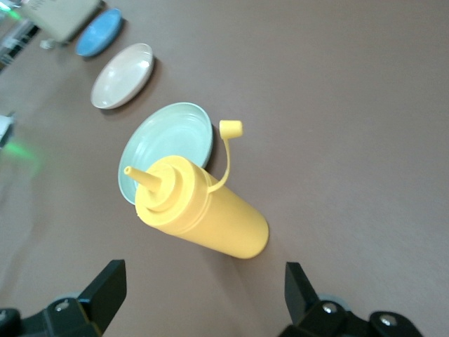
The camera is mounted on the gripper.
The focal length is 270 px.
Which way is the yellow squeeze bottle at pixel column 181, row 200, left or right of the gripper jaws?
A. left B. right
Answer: A.
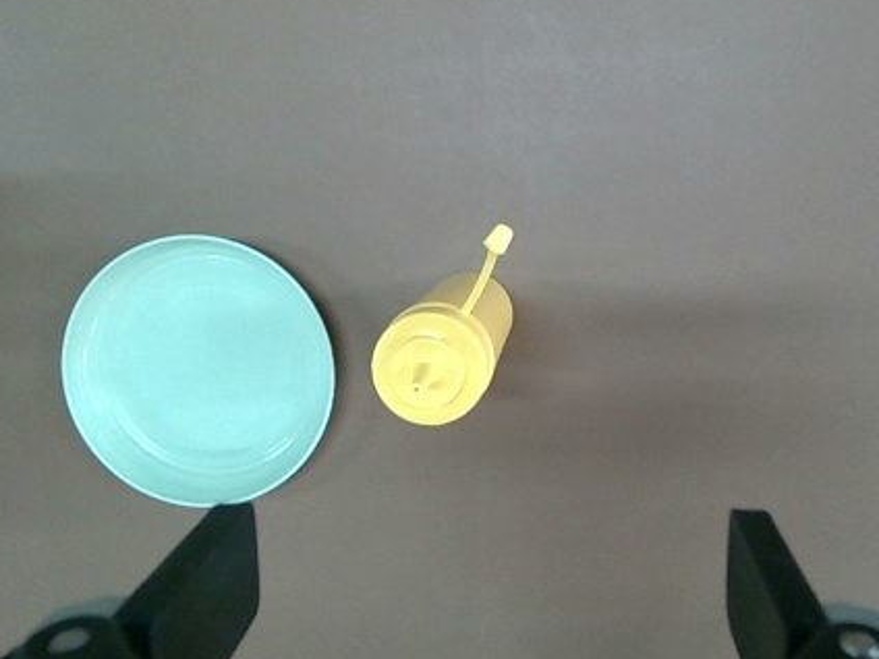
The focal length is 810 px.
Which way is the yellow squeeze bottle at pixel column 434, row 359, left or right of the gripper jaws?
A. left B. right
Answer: A.
